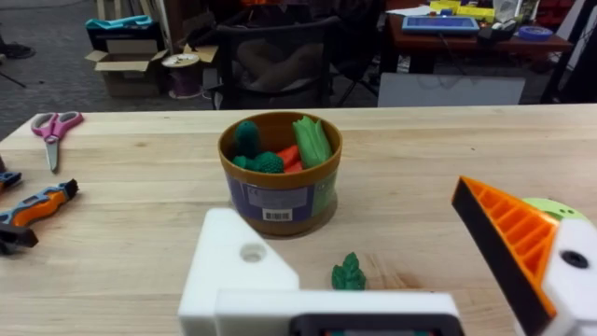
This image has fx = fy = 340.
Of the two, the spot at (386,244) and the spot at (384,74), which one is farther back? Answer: the spot at (384,74)
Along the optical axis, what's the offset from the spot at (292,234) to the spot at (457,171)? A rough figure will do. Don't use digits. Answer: ten centimetres
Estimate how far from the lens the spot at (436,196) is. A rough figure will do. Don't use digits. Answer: forty-five centimetres
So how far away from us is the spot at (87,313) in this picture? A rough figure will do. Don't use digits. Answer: thirty-two centimetres
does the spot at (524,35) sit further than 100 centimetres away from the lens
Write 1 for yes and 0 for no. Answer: 1
